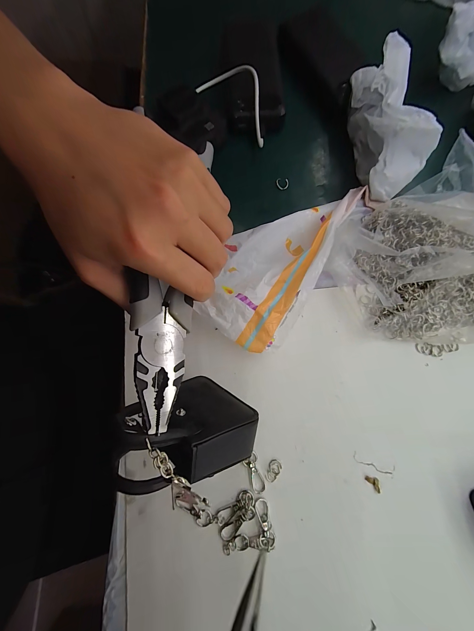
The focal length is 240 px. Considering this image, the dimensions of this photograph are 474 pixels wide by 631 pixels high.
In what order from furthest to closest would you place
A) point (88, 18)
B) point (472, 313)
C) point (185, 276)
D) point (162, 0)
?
point (88, 18) > point (162, 0) > point (472, 313) > point (185, 276)

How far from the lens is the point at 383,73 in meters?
0.246

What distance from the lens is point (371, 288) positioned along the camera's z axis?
0.892 feet

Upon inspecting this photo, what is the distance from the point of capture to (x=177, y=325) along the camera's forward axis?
0.153 meters

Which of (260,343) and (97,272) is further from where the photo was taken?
(260,343)

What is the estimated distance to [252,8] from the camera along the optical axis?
0.580 metres

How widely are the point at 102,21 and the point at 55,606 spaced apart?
6.478ft

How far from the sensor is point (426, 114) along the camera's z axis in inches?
9.13

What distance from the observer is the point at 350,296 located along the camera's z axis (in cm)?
27.4

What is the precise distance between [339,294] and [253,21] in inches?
31.47

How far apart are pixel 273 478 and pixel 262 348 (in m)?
0.129

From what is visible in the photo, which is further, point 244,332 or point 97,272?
point 244,332

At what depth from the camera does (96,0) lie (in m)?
0.657

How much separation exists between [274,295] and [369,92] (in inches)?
10.23

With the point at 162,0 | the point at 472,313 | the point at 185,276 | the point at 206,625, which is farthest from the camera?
the point at 162,0

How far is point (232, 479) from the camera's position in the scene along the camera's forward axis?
0.782ft

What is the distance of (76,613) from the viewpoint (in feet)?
2.860

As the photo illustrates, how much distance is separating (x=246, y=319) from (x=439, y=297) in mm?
208

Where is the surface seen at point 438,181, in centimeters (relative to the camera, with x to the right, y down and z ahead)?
(23.6, -15.8, 28.1)

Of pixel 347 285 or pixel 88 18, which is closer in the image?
pixel 347 285

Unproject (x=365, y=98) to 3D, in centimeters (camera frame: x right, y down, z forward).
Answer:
(14.7, -24.8, 27.3)

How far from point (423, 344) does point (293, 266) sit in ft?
0.550

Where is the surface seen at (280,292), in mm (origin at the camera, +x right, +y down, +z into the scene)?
(45, -24, 244)
